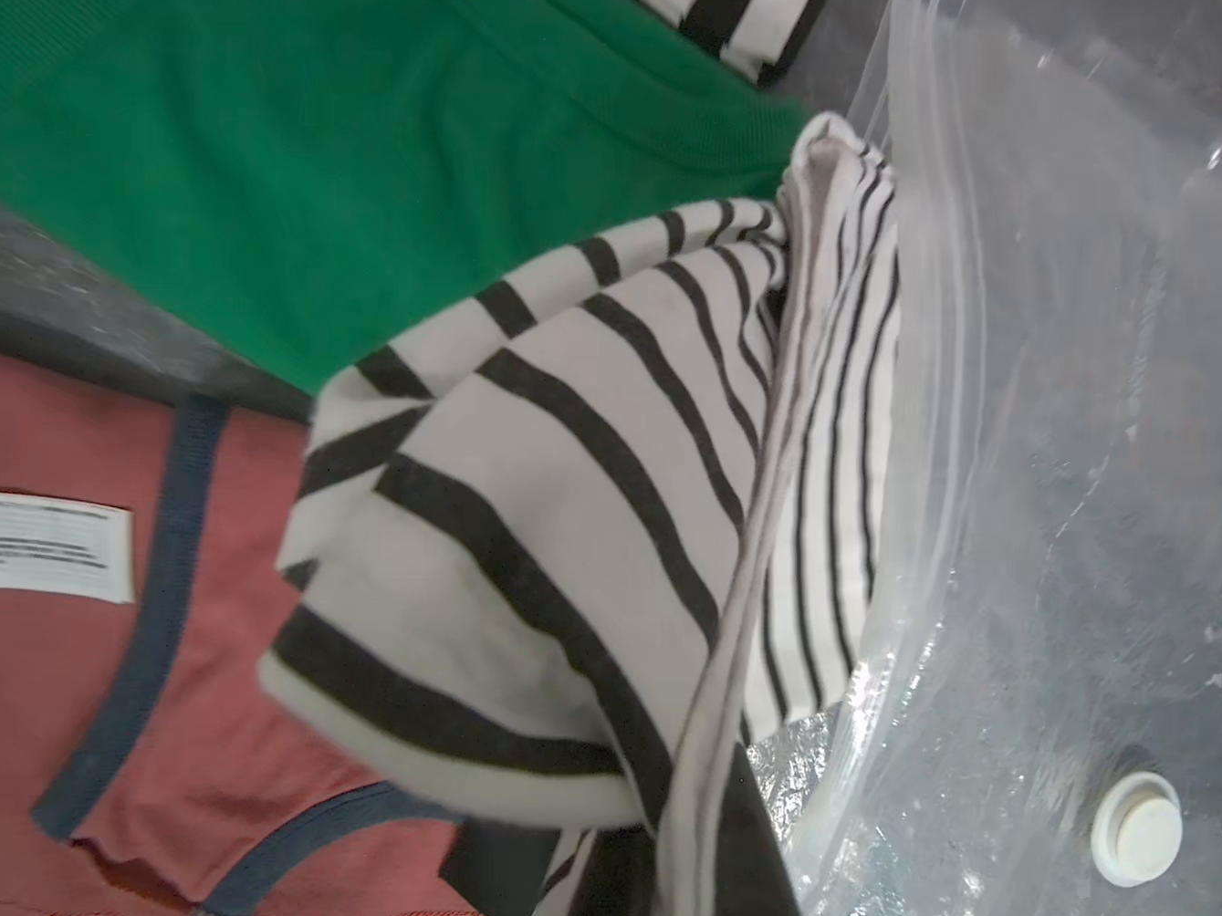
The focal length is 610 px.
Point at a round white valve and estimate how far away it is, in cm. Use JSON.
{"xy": [1137, 824], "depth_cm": 31.3}
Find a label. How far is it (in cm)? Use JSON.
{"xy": [55, 554], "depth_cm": 20.5}
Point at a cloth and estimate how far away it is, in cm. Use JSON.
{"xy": [0, 710], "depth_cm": 20.5}
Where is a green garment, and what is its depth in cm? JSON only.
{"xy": [316, 117], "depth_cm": 21.9}
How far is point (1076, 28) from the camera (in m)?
0.291
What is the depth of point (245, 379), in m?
0.226
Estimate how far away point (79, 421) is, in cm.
20.8
